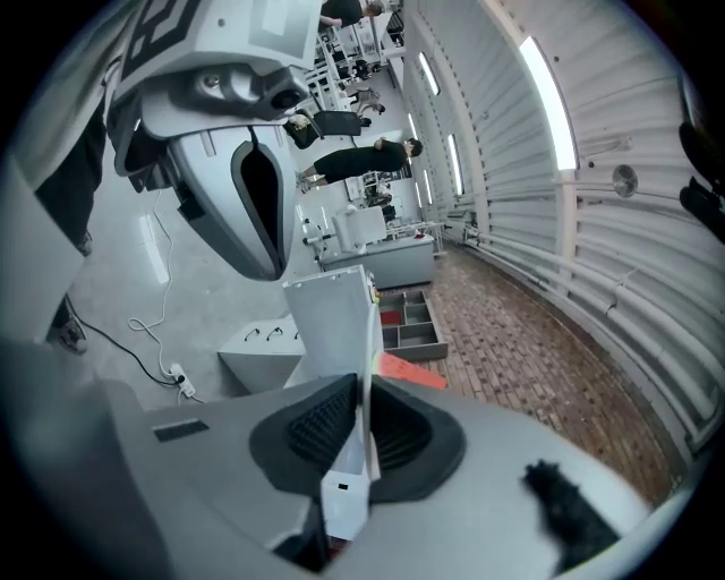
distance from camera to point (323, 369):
0.54 meters
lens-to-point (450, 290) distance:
1.90 meters
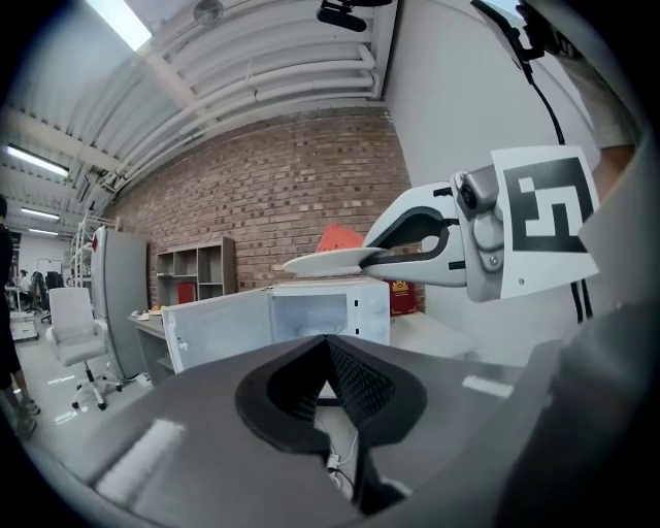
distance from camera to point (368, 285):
0.49 meters
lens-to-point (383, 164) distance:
1.02 meters
